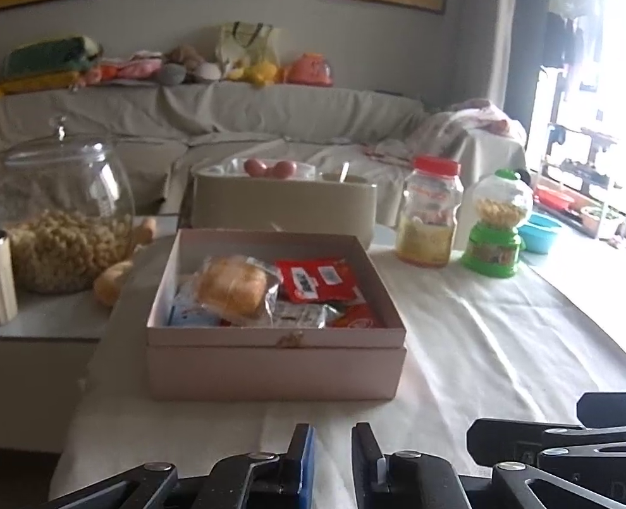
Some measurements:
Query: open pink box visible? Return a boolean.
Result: True
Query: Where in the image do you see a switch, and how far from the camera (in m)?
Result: No switch in view.
